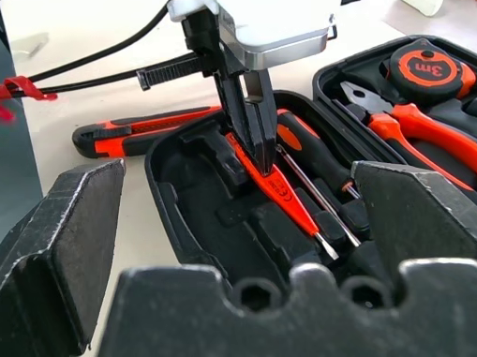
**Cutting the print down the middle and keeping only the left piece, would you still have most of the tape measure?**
No

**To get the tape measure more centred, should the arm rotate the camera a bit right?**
Yes

